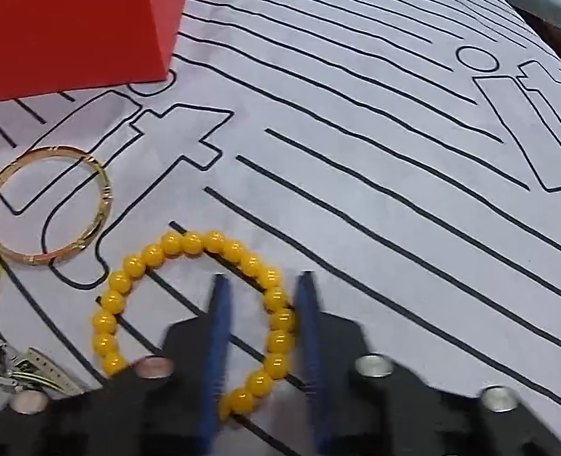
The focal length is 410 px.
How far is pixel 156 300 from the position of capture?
0.424 feet

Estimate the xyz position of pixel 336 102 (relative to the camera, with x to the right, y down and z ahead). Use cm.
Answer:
(2.5, -5.5, 17.8)

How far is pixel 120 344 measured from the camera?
12.1cm

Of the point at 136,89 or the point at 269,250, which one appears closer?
the point at 269,250

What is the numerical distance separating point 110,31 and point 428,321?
174mm

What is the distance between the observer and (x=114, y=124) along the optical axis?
0.562ft

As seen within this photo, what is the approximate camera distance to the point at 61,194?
15.1 cm

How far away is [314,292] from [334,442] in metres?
0.053

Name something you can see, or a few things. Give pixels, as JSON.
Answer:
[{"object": "orange bead bracelet", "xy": [135, 272]}, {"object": "gold bangle", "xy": [49, 206]}]

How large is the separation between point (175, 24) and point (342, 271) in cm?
16.4

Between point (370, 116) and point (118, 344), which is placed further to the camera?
point (370, 116)

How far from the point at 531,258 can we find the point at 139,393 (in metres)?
0.137

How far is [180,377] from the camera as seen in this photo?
82 millimetres

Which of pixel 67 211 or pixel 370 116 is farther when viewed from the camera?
pixel 370 116

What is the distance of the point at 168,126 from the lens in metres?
0.170

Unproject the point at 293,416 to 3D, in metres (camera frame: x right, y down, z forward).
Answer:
(0.004, 0.054, 0.111)

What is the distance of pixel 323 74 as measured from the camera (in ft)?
0.619

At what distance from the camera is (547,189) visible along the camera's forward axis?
15.1cm
